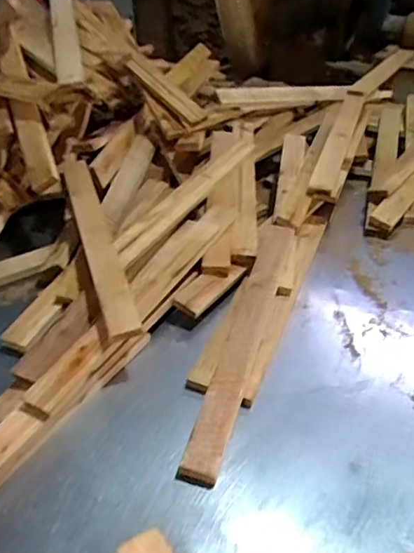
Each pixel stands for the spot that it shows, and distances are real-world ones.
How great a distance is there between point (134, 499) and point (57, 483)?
0.345ft

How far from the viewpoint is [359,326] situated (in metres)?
0.87

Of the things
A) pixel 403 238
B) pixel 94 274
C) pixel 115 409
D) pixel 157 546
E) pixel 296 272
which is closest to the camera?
pixel 157 546

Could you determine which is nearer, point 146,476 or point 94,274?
point 146,476

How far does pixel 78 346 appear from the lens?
2.484 ft

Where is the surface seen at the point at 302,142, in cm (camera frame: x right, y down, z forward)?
(23.6, -33.0, 127.1)

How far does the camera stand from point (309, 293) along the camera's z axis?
93.1cm

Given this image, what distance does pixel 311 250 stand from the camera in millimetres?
1035

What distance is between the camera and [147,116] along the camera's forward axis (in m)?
1.33

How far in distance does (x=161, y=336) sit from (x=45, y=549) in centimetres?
36.8

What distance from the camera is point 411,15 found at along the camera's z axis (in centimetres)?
184.9

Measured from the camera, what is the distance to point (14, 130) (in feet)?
3.48

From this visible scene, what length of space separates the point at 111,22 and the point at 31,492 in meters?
1.23

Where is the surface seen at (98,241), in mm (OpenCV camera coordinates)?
(-193, -63, 918)

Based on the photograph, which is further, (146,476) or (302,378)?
(302,378)

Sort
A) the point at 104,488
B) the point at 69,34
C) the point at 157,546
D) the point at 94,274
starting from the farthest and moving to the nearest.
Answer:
1. the point at 69,34
2. the point at 94,274
3. the point at 104,488
4. the point at 157,546

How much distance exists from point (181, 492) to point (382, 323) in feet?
1.49

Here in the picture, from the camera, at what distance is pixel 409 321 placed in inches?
34.52

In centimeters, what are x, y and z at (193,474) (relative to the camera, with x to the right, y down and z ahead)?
(-1.7, 24.6, 62.8)

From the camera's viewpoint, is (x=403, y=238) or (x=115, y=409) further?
(x=403, y=238)

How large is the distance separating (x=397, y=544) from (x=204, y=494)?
0.768 ft

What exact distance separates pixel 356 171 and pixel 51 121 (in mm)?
751

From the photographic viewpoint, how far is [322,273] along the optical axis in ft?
3.23
